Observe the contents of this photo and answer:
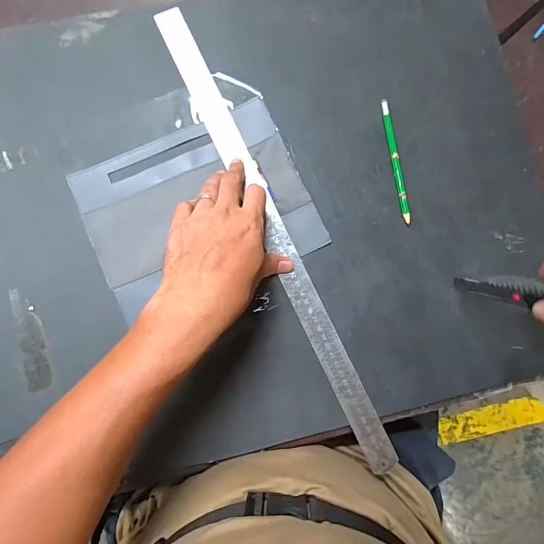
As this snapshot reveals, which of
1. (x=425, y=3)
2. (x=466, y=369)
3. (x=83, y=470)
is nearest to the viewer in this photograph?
(x=83, y=470)

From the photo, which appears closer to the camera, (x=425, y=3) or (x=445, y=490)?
(x=425, y=3)

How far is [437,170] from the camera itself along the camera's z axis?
15.85 inches

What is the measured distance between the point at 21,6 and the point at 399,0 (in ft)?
1.377

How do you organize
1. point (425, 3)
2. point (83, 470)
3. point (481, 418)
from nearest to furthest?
1. point (83, 470)
2. point (425, 3)
3. point (481, 418)

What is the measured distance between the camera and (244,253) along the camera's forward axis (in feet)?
0.975

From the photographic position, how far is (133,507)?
422mm

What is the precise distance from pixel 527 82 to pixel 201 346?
0.463 meters

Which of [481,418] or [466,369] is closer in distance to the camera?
[466,369]

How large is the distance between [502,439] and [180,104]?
1310 millimetres

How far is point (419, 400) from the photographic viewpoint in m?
0.369

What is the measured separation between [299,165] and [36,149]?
273mm

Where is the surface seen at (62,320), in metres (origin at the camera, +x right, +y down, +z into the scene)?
(-0.203, 0.047, 0.364)

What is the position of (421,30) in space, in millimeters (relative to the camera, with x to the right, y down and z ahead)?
(170, -276, 415)

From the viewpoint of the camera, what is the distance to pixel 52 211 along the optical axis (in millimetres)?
374

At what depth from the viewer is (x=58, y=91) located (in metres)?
0.390

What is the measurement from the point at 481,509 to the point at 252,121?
4.314ft

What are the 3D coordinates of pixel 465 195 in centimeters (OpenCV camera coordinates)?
(21.1, -8.4, 40.0)

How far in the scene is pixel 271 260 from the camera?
366 millimetres

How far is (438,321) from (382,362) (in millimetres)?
73

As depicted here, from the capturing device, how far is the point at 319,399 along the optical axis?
0.368 m

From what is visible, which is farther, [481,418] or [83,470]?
[481,418]

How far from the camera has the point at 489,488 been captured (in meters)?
1.115
